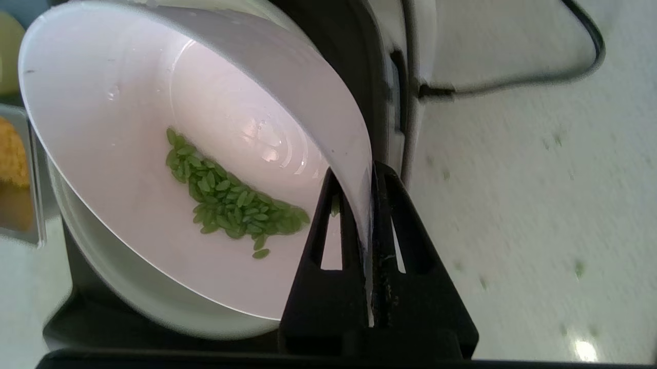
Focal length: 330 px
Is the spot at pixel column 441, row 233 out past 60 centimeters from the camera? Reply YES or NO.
NO.
